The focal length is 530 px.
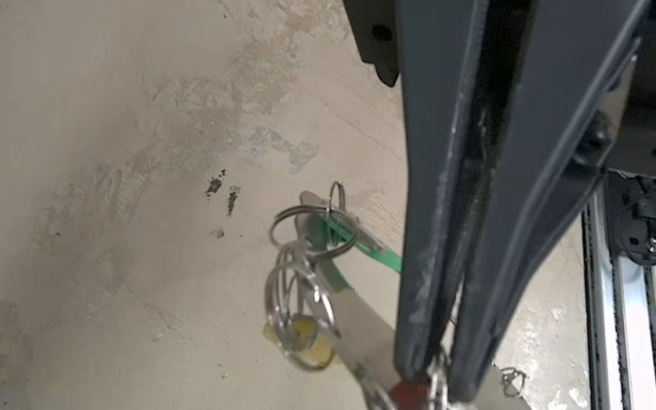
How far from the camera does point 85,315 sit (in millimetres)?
399

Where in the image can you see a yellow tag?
(310,351)

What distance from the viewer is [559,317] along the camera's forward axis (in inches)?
15.79

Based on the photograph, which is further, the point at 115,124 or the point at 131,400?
the point at 115,124

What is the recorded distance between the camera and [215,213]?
1.422 ft

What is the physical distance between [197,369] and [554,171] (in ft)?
1.100

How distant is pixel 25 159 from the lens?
0.450 meters

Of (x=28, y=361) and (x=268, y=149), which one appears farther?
(x=268, y=149)

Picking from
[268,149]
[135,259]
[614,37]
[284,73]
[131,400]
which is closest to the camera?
[614,37]

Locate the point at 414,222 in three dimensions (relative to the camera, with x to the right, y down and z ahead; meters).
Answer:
(0.017, 0.003, 0.101)

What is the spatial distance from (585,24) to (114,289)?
0.379 metres

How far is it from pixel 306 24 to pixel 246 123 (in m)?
0.122

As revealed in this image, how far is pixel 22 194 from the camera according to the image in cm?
43.8

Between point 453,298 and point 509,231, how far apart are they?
0.019 metres

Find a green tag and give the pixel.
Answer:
(352, 244)

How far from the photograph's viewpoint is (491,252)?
0.095 m

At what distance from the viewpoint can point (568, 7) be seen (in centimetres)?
9.5

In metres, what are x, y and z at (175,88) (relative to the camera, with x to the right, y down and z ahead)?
(-0.127, -0.096, 0.483)

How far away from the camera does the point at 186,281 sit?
1.348 feet
